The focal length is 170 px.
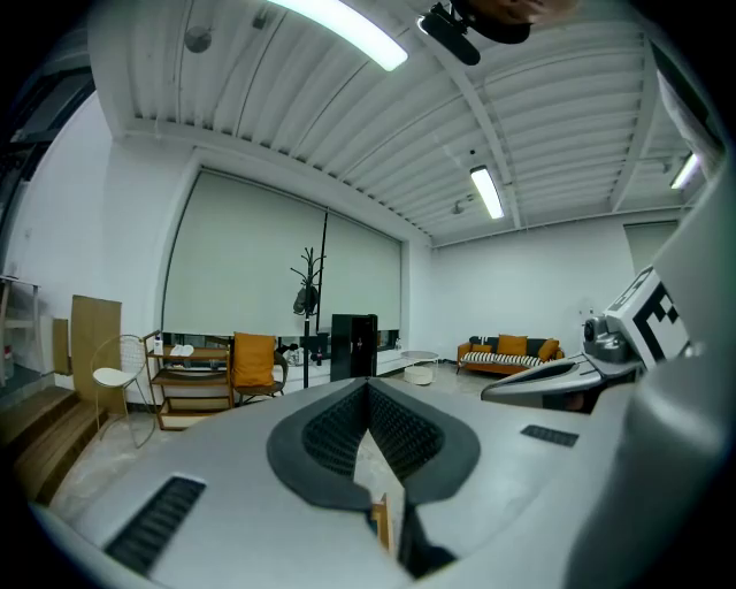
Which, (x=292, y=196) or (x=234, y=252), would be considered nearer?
(x=234, y=252)

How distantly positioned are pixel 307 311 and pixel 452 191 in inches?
102.57

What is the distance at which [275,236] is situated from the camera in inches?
75.33

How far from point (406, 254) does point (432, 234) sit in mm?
974

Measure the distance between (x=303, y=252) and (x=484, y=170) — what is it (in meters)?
2.287

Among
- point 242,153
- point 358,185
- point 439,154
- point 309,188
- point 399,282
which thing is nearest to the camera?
point 242,153

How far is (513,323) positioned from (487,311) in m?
0.567

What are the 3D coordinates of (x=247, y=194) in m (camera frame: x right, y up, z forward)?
(-1.402, 1.176, 1.679)

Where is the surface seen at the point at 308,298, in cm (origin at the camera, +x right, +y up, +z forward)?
(-59.1, -4.2, 174.1)

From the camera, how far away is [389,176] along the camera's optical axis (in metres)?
2.130

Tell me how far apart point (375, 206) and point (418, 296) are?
189.8 centimetres

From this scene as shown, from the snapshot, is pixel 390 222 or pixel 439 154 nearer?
pixel 439 154

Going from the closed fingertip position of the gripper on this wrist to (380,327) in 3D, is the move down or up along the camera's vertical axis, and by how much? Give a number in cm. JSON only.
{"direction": "down", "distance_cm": 51.6}

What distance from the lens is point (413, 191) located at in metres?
2.401

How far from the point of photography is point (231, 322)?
1.554 metres

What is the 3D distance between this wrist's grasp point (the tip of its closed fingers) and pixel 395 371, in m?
3.147

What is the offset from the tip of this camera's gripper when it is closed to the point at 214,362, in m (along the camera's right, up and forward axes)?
(-1.519, -0.628, 1.246)

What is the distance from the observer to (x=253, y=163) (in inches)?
59.21

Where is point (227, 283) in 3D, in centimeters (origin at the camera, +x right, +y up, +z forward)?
(-144.8, 11.3, 154.4)

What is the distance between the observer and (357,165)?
192.1 cm

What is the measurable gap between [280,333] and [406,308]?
2276 mm

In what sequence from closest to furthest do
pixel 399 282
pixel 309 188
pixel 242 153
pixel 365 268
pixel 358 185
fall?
pixel 242 153 < pixel 309 188 < pixel 358 185 < pixel 365 268 < pixel 399 282

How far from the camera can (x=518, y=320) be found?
266.6cm

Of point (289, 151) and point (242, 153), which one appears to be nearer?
point (242, 153)

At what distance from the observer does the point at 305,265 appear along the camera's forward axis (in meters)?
2.162

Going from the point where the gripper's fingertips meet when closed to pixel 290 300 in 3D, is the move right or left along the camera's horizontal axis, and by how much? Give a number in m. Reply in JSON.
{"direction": "left", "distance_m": 0.922}

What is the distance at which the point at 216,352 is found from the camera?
113.5 cm
